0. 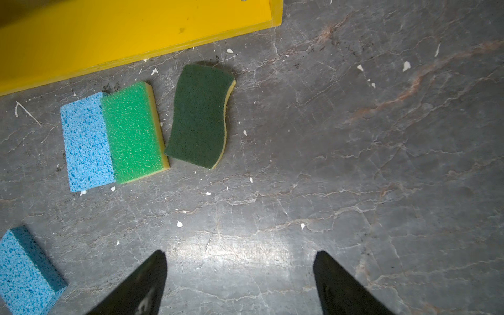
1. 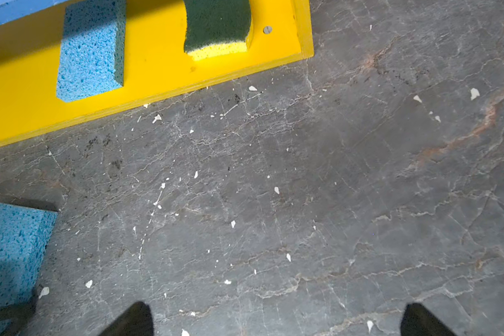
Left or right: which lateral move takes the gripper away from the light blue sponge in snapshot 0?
right
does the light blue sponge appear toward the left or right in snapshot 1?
left
